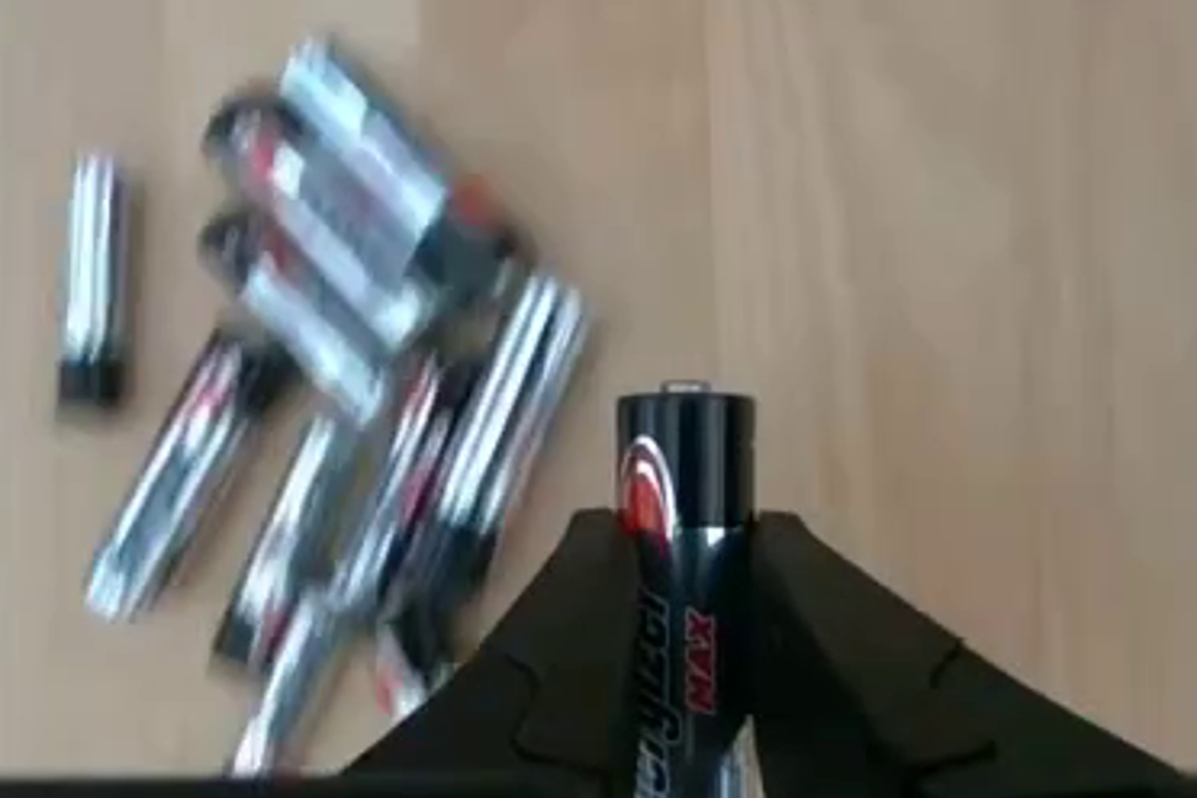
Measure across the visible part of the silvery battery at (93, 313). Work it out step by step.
Real size: about 4.2 cm
Endpoints: (92, 407), (97, 156)
Size in pixels = sqrt((97 - 92)^2 + (407 - 156)^2) = 251 px
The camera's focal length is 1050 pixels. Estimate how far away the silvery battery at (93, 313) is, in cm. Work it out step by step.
Distance from the camera = focal length * real size / size in pixels = 1050 * 4.2 / 251 = 17.6 cm
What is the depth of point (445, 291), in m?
0.158
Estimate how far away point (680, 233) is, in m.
0.164
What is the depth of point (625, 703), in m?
0.068
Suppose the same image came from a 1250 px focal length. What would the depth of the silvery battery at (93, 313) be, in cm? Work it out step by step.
Distance from the camera = focal length * real size / size in pixels = 1250 * 4.2 / 251 = 20.9 cm
